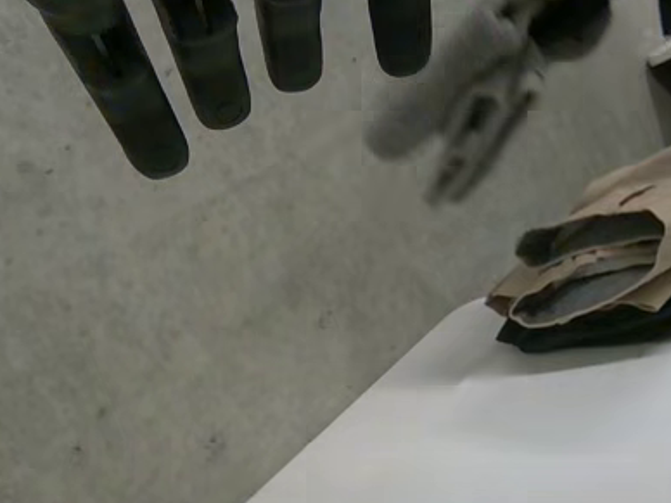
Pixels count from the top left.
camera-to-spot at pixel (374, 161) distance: 970 mm
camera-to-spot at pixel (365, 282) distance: 910 mm
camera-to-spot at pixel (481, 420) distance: 605 mm
